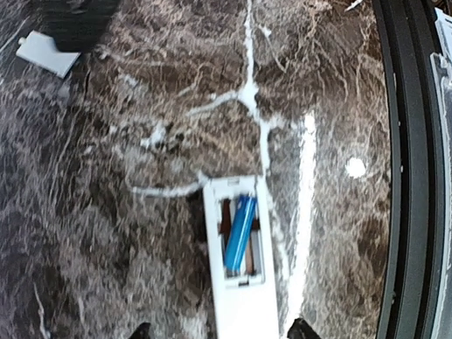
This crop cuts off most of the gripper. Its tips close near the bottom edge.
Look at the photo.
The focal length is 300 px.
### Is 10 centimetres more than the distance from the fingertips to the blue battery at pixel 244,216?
yes

